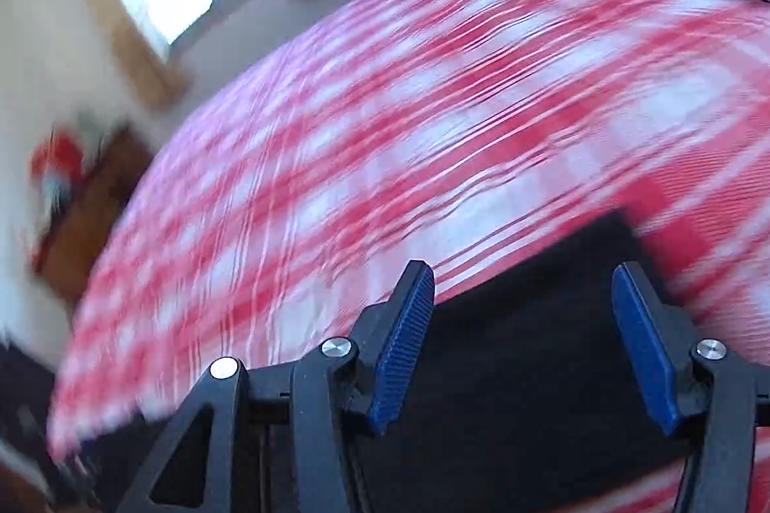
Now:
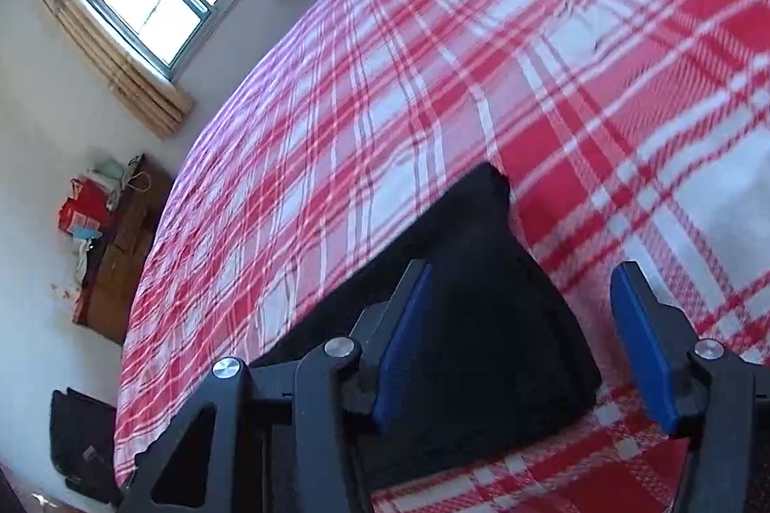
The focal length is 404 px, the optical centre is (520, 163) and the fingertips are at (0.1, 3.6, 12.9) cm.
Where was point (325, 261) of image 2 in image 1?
[375, 283]
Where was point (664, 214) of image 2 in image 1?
out of view
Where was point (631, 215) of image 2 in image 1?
[752, 266]
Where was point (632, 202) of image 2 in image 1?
[752, 255]
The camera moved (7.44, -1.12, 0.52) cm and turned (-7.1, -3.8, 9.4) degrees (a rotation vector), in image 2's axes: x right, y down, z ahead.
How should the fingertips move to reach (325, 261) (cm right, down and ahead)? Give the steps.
Match in image 1: (375, 283)
Lens distortion: too large to triangulate
Depth ≈ 27.4 cm
Right of the camera ≈ -14.8 cm
Down from the camera ≈ 7.5 cm
From the fingertips = (right, down, depth) - fingertips = (-14.8, 7.5, 27.4) - (0.1, 3.6, 12.9) = (-14.9, 3.9, 14.5) cm
Between the fingers? no
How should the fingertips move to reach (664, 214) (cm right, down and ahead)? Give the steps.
Match in image 1: out of view, so can't triangulate
Depth ≈ 13.6 cm
Right of the camera ≈ 5.1 cm
Down from the camera ≈ 1.8 cm
From the fingertips = (right, down, depth) - fingertips = (5.1, 1.8, 13.6) - (0.1, 3.6, 12.9) = (5.0, -1.8, 0.7) cm
Between the fingers? maybe
